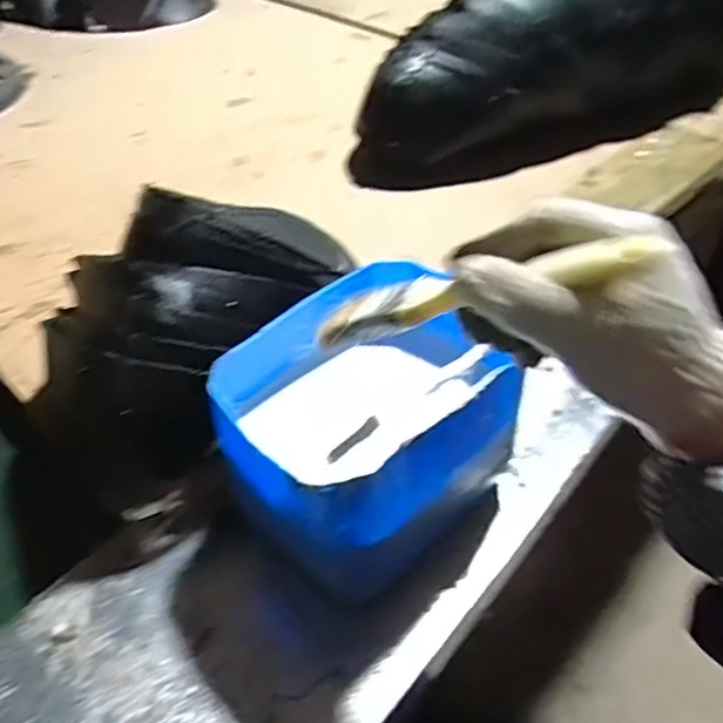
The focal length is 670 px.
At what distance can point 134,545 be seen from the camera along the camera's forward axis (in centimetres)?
44.6

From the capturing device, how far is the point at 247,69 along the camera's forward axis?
0.99 meters

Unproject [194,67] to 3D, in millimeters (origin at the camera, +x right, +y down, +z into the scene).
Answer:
(-246, -431, 975)

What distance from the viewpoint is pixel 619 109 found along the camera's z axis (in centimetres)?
81.9

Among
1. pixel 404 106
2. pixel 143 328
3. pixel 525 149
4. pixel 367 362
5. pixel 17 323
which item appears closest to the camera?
pixel 143 328

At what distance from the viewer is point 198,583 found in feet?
1.43

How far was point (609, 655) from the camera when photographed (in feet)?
3.63

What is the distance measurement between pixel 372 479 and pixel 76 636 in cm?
22.4

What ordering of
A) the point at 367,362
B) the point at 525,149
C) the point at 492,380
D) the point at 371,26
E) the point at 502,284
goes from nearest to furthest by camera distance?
the point at 502,284 → the point at 492,380 → the point at 367,362 → the point at 525,149 → the point at 371,26

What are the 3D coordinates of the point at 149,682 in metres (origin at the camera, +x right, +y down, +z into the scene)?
(-0.125, 0.190, 0.385)

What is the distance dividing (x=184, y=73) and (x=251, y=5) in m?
0.28

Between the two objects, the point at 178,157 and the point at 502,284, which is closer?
the point at 502,284

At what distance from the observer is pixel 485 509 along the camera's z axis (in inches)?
18.96

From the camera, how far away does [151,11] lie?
3.750 ft

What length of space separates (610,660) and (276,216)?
90.5 centimetres

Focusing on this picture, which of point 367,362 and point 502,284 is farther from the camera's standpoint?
point 367,362

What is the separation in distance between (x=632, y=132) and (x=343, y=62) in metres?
0.44

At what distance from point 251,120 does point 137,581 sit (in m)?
0.65

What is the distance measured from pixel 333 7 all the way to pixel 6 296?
3.038 ft

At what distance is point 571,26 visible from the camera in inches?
30.17

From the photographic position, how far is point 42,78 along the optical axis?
95.8 centimetres

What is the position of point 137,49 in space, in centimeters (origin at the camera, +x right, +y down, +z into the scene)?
(-35.0, -48.7, 103.4)

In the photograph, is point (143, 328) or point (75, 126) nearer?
point (143, 328)
